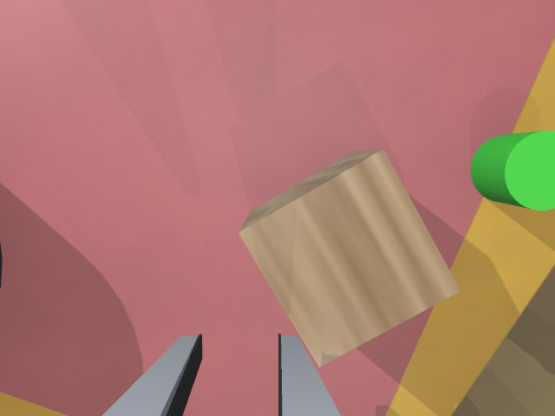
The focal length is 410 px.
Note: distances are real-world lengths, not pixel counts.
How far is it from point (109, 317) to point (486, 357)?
13.4cm

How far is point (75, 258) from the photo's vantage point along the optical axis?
0.140 meters

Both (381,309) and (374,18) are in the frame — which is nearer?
(381,309)

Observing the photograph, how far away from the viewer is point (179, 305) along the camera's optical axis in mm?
142

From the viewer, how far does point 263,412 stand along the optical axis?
5.79 inches

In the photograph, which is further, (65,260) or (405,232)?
(65,260)

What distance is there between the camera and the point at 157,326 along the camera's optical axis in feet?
0.470

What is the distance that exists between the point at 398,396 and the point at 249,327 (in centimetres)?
6.0

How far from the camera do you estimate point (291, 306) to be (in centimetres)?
10.0

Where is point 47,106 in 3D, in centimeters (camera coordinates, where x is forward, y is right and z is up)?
(13.4, -7.6, 3.4)

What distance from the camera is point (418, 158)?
13.5 centimetres

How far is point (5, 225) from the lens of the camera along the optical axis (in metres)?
0.139

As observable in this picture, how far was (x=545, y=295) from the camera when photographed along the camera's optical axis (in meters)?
0.612

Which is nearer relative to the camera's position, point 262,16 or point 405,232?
point 405,232

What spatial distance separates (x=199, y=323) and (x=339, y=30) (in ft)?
0.359

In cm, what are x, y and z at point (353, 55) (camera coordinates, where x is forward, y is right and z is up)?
(13.1, 2.5, 4.9)

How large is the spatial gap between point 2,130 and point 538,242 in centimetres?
18.5

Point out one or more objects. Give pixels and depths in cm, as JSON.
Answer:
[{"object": "cap", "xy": [517, 170], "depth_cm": 11.4}, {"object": "block", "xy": [347, 254], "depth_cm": 9.9}]
